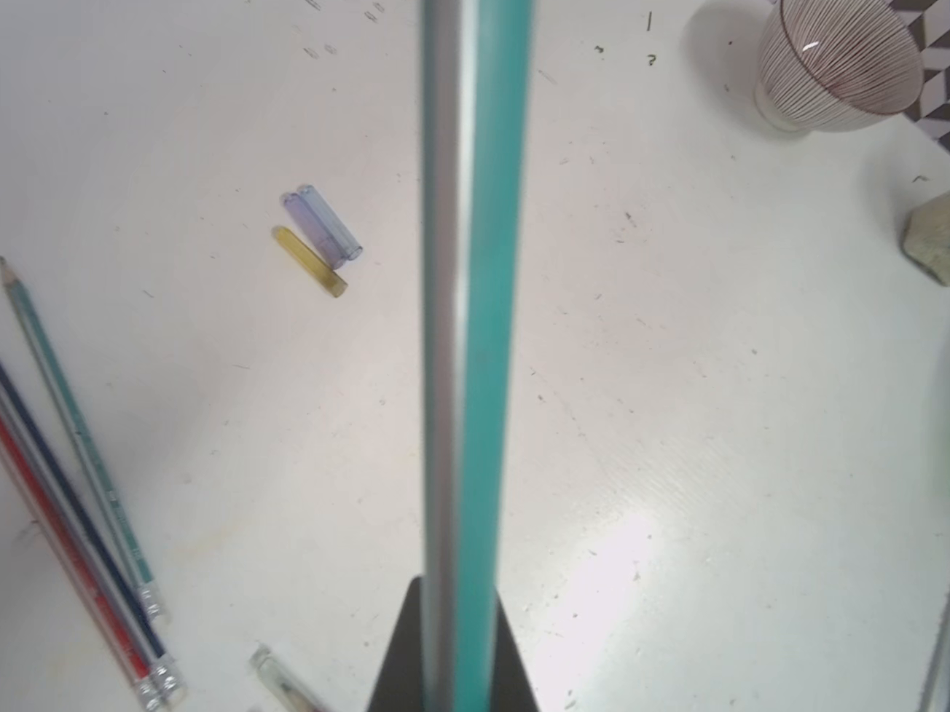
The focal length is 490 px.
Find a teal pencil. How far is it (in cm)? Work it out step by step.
Position in the image: (95, 470)
Endpoints: (6, 260), (156, 616)
Span in the image = √((156 - 6)² + (616 - 260)²) = 386 px
True span ≈ 17.9 cm
Depth = focal length × true span / span in the image = 490 × 17.9 / 386 = 22.7 cm
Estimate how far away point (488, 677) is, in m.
0.064
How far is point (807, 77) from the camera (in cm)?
31.8
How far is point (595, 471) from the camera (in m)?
0.274
